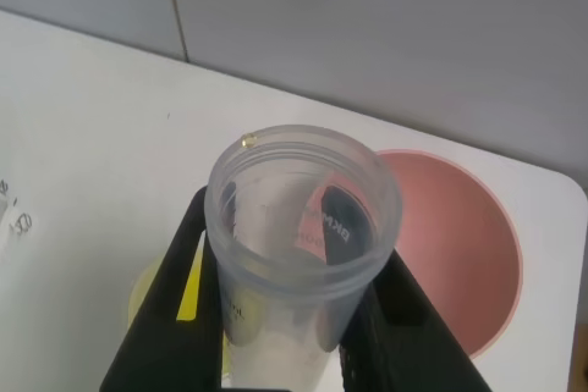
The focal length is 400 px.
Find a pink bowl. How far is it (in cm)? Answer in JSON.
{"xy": [459, 247], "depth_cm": 30.6}
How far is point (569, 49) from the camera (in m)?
0.24
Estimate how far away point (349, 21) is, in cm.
27.1
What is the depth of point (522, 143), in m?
0.34
